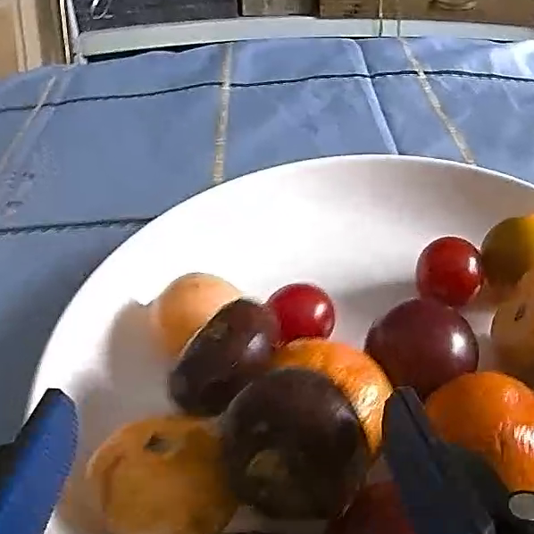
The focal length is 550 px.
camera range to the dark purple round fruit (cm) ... 13
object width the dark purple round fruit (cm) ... 4
